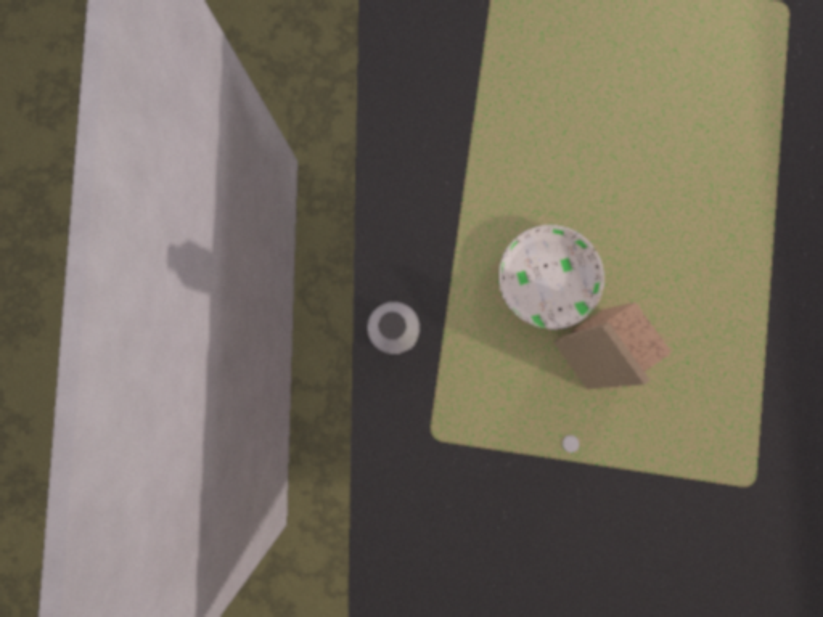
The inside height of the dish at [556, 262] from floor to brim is 2.2 cm.
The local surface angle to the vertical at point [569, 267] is 90 deg.
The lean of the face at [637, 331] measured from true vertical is 90 deg.
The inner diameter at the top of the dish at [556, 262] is 13.3 cm.
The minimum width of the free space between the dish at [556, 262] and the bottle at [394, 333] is 12.0 cm.
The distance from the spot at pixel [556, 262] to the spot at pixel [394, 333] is 27.6 cm.
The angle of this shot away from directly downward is 6 deg.
